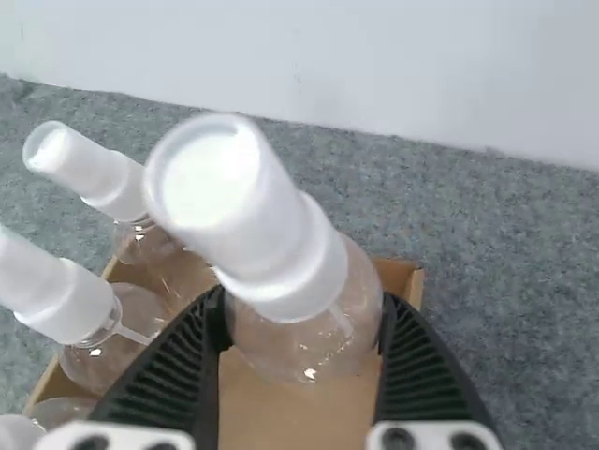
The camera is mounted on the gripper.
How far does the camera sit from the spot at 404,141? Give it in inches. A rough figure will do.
14 inches from the camera.
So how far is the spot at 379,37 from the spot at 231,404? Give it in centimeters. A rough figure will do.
Looks like 25 centimeters.
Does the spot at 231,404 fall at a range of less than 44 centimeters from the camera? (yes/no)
yes
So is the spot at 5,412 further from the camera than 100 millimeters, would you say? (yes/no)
yes
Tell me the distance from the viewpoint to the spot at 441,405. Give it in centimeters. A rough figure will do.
The depth is 9 centimeters.
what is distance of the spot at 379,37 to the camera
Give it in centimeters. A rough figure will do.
Roughly 28 centimeters.
